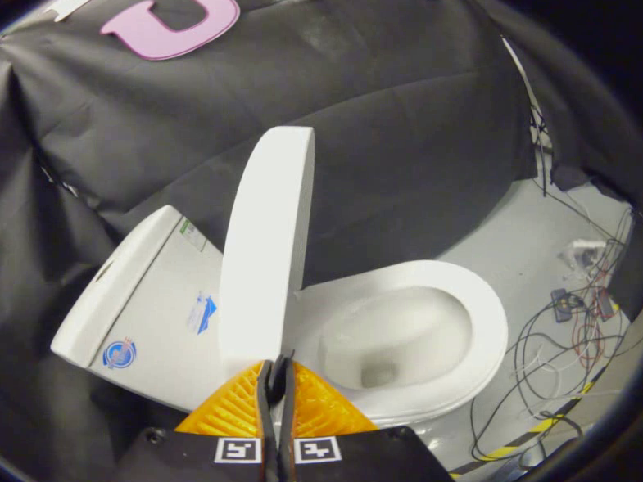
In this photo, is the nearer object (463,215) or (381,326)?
(381,326)

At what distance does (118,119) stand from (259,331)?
2.156 feet

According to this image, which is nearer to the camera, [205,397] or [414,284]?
[205,397]

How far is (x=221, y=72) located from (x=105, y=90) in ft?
0.934

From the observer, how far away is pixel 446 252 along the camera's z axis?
0.970 metres

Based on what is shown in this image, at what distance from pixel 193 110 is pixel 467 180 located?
0.833 m

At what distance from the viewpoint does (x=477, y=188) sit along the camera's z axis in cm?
82.6

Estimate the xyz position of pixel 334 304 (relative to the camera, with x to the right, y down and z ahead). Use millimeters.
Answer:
(26, 135, 488)

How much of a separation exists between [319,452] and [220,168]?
25.80 inches

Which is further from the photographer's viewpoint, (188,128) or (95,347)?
(188,128)

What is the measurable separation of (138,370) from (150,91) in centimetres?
63.7

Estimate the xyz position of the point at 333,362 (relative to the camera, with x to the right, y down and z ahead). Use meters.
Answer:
(0.032, 0.274, 0.483)

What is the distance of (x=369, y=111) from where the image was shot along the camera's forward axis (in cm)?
59.7

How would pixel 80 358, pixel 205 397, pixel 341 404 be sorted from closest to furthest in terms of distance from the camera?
pixel 341 404 < pixel 80 358 < pixel 205 397

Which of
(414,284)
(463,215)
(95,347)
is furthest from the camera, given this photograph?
(463,215)

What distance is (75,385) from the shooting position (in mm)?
234

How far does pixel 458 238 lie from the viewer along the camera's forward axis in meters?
0.940

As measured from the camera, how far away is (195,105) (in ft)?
1.613

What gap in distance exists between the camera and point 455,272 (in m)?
0.414

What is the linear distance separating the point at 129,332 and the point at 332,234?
596 mm

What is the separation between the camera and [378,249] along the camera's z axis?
2.759ft

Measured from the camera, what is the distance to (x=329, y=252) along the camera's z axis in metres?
0.797

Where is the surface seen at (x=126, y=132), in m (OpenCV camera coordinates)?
(-0.438, -0.312, 0.458)
